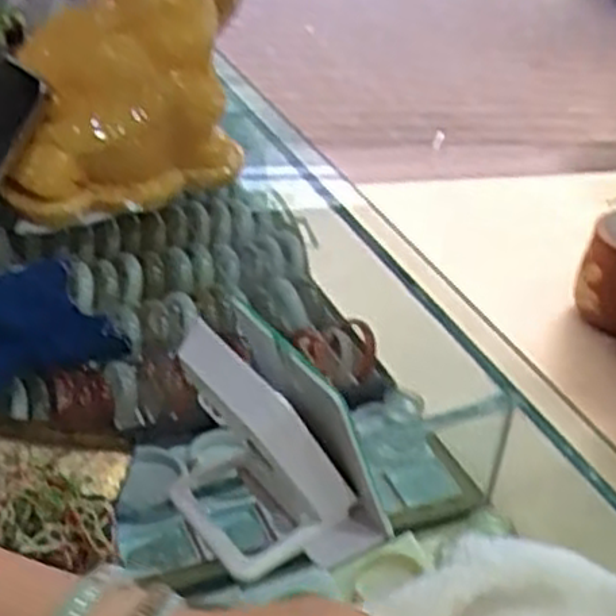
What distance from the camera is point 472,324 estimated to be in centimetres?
88.3

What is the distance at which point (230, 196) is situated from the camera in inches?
43.69

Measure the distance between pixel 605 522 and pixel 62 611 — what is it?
1.724 ft

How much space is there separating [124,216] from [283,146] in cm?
22.0

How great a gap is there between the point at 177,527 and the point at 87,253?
355 mm

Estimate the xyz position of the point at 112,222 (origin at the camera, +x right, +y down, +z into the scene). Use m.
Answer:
(-0.201, -0.087, 1.008)

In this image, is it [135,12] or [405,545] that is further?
[135,12]

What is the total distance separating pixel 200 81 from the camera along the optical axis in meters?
0.940

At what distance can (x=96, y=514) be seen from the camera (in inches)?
22.89

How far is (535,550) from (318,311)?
45.3 cm

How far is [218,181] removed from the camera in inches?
40.50

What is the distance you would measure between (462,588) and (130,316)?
1.551 ft

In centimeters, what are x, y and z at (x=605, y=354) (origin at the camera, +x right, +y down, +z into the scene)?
(72.5, 11.4, 232.2)

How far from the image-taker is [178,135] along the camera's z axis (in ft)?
3.073

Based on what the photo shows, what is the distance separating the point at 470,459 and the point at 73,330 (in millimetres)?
351

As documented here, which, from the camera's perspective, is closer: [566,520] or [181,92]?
[566,520]

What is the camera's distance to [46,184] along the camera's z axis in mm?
902

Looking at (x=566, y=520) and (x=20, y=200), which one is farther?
(x=20, y=200)

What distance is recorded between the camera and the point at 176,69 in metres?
0.905

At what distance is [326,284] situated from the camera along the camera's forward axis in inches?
41.22

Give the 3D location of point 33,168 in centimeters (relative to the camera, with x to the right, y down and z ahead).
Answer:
(-25.1, -12.7, 90.3)
